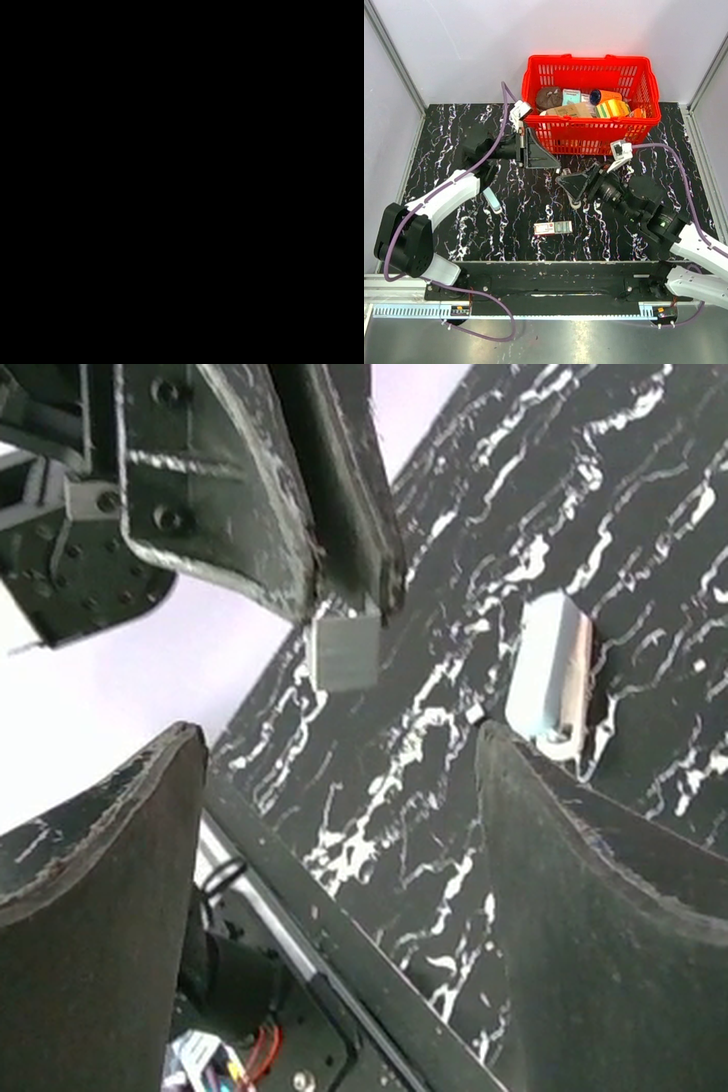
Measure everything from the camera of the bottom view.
(1) Tell me the width of the staples at <344, 650> in the real world. Reply in plain English.
Solution: Maybe 1.3 cm.
(2) quick check: the stapler at <551, 680> or the staples at <344, 650> closer to cam? Reply in plain English.
Solution: It's the staples.
(3) Between the stapler at <551, 680> and the staples at <344, 650>, what's the distance? Reply in plain English.
Solution: It's about 36.4 cm.
